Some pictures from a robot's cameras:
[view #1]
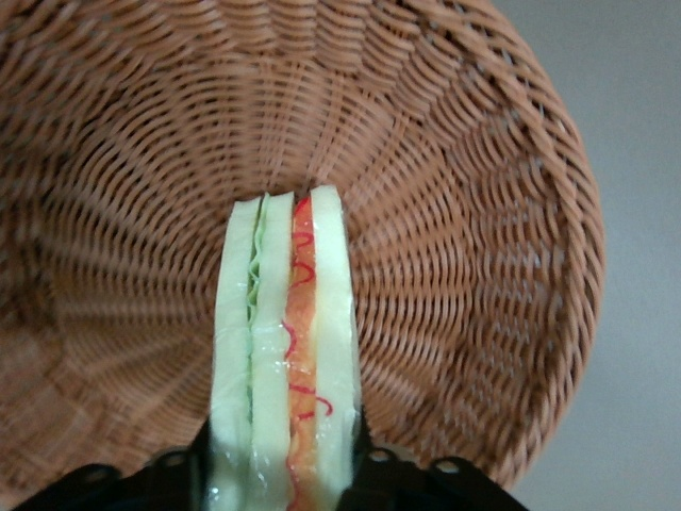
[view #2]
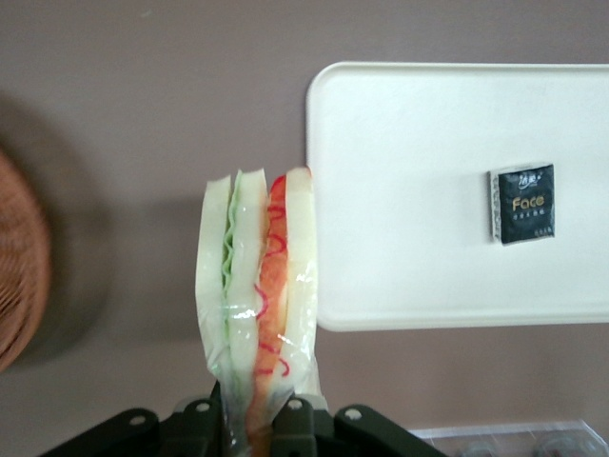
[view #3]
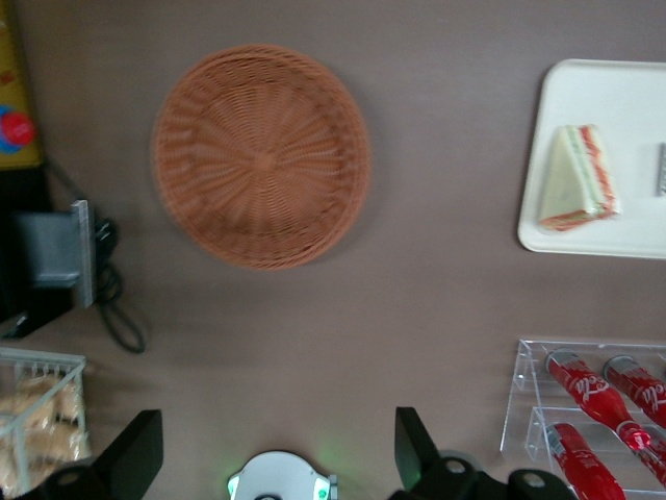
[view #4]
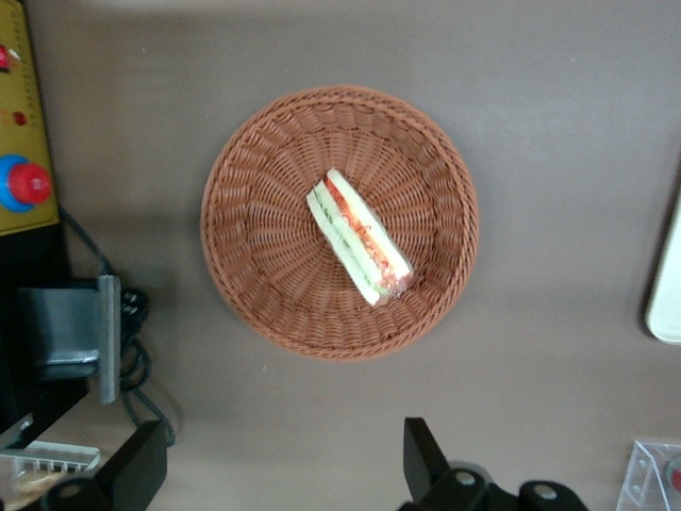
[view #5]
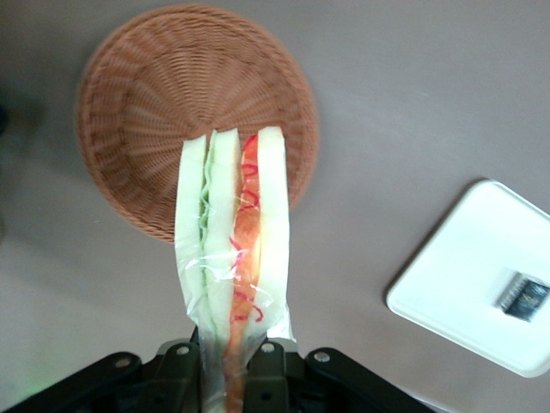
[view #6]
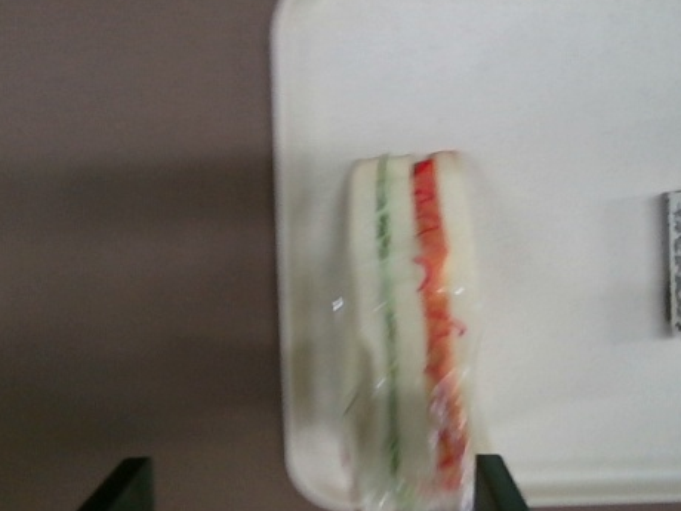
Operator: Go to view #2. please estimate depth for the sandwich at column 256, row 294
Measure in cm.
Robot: 12.8 centimeters.
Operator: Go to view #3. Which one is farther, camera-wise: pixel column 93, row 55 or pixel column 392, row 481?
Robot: Pixel column 392, row 481.
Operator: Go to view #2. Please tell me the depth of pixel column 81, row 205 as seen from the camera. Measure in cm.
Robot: 36.1 centimeters.
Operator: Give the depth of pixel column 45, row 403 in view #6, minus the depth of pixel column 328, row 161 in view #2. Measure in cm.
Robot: -6.2 centimeters.
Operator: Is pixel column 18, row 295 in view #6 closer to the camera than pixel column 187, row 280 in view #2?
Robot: Yep.
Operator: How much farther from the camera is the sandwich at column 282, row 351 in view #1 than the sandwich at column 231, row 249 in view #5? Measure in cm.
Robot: 2.1 centimeters.
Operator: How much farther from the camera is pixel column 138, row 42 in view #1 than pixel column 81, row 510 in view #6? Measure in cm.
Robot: 4.2 centimeters.
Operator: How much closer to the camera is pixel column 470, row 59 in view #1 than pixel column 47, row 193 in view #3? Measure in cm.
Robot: 46.0 centimeters.
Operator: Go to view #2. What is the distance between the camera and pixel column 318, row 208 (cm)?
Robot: 37.4 centimeters.
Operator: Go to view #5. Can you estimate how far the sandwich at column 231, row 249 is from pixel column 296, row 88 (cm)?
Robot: 31.6 centimeters.
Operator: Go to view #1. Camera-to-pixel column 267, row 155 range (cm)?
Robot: 19.3 centimeters.
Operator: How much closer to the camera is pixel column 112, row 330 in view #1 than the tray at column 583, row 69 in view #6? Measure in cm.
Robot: 4.2 centimeters.
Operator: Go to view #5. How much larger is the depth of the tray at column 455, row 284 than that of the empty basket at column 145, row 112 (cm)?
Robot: 12.8 centimeters.
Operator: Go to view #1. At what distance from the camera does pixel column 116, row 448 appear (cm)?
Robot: 21.4 centimeters.
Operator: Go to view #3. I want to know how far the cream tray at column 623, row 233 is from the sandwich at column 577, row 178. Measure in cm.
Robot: 15.6 centimeters.
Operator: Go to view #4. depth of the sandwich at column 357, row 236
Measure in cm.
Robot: 39.7 centimeters.
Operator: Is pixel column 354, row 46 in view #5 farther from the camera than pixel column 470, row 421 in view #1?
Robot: Yep.
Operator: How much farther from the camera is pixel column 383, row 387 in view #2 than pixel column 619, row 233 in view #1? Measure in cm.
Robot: 20.6 centimeters.
